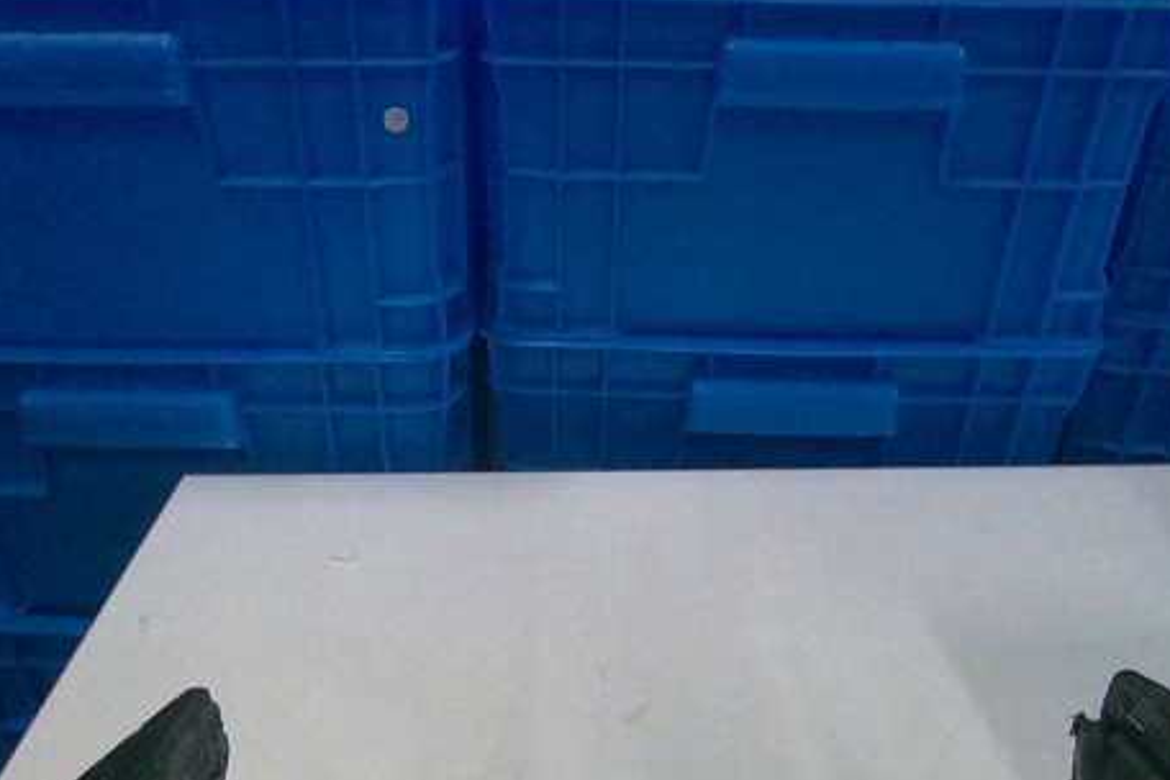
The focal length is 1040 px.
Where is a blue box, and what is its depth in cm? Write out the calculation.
Position in the image: (847, 144)
Edges: (490, 141), (1136, 146)
Size in pixels = sqrt((1136 - 490)^2 + (146 - 141)^2) = 646 px
True size ≈ 29.8 cm
Distance = focal length * true size / size in pixels = 1040 * 29.8 / 646 = 48.0 cm
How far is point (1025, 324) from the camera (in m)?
0.517
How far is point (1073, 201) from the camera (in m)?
0.484
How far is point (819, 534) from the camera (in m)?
0.463
